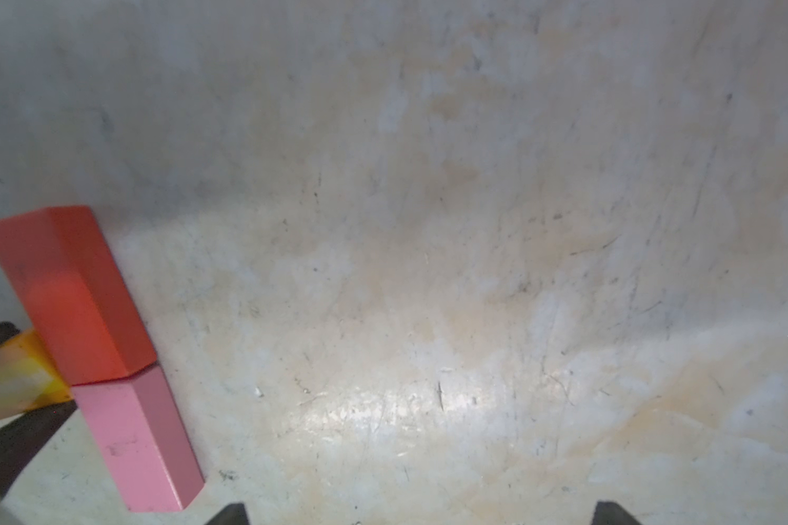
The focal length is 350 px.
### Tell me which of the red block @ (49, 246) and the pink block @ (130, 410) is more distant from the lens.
pink block

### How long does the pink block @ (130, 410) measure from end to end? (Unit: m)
0.059

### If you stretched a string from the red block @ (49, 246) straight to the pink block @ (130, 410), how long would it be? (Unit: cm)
6.2

